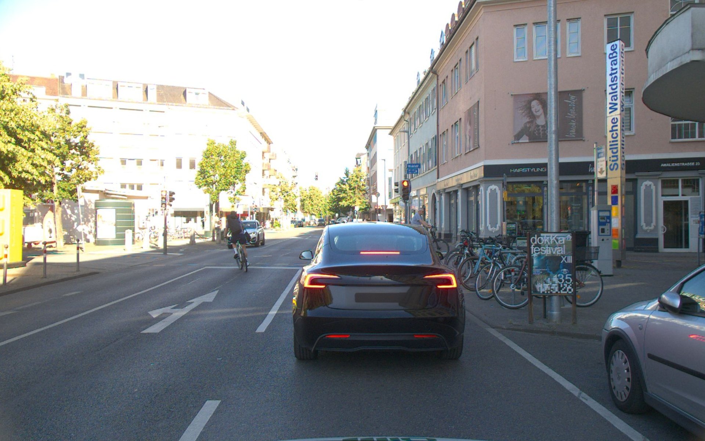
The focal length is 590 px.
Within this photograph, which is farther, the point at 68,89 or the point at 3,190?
the point at 68,89

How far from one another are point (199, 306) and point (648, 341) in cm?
793

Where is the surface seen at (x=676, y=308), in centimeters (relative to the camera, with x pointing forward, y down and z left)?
(414, 61, -222)

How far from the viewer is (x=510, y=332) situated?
26.0ft

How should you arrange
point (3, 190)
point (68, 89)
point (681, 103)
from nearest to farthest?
point (681, 103) → point (3, 190) → point (68, 89)

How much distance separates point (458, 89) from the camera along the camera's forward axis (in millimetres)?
34261

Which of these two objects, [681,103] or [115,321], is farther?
[681,103]

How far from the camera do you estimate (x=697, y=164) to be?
24.6m

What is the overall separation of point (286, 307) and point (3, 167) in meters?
15.1

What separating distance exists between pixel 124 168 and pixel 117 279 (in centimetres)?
6704

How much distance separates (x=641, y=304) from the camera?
192 inches

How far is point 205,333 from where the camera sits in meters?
8.00

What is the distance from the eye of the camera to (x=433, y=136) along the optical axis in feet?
137

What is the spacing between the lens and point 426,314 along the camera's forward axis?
554 centimetres

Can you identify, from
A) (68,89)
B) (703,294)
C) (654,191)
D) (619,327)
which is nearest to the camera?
(703,294)

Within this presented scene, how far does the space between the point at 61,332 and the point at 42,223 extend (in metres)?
33.6

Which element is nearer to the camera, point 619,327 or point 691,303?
point 691,303

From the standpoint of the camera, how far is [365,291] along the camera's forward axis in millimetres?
5746

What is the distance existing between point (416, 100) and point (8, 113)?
113 feet

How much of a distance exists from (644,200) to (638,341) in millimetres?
22957

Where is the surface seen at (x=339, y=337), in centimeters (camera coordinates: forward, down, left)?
(569, 110, 18)

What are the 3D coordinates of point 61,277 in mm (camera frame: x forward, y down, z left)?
(16836, 1636, 8435)

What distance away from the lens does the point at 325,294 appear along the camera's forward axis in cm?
580
